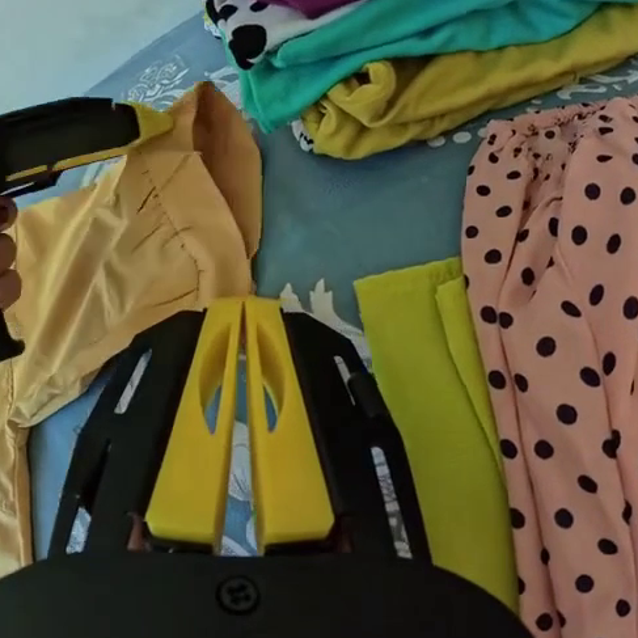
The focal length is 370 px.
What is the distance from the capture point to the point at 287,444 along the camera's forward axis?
0.074 meters

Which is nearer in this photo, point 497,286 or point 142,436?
point 142,436

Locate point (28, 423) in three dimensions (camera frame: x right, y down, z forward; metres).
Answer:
(-0.220, 0.085, 0.217)

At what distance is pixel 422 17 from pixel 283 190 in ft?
0.450

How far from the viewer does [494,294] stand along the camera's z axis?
0.145m

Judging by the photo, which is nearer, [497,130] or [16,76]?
[497,130]

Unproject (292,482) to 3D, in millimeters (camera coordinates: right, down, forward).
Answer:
(-4, 32, 67)

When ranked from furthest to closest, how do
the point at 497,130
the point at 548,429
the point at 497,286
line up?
the point at 497,130 → the point at 497,286 → the point at 548,429

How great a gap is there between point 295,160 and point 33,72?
0.640 metres

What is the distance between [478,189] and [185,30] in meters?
0.562

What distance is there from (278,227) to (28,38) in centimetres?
66.9

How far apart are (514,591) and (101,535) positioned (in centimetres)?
14.9

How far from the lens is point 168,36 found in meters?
0.472

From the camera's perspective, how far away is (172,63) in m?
0.403

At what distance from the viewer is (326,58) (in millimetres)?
160

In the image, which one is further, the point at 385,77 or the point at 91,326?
the point at 91,326

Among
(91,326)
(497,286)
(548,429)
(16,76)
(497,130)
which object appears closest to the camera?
(548,429)

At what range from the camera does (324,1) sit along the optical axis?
13.9cm

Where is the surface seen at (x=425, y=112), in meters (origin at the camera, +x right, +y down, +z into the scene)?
(0.064, -0.113, 0.185)

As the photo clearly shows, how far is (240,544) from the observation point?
0.157 metres

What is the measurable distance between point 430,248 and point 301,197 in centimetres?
9.0

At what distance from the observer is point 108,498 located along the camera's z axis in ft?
0.181

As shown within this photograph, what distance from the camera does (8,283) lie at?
140mm
